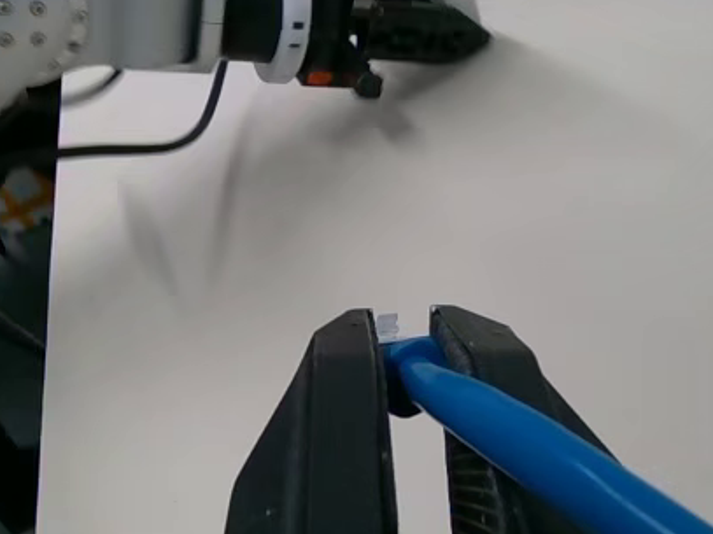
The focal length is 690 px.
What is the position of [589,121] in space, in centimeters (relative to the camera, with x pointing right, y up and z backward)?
(9.3, 5.8, -28.0)

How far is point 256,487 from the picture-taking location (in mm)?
66

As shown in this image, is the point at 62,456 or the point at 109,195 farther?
the point at 109,195

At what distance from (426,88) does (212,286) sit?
14.2cm

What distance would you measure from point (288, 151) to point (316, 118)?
0.026 m

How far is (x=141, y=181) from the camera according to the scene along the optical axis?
0.380 metres

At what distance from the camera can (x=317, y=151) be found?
1.096ft

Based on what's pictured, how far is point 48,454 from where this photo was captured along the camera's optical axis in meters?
0.259

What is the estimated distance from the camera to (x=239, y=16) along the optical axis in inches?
11.46

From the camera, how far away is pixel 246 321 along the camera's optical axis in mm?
271

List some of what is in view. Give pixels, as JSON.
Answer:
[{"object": "blue cable", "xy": [607, 522]}]

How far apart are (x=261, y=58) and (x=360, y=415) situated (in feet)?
0.872

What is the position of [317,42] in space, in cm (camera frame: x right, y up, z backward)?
(-1.7, 10.0, -30.8)

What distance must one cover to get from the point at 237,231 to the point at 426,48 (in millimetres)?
126

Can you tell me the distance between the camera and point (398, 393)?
0.084 meters

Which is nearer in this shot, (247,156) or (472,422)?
(472,422)

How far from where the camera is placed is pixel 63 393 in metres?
0.282
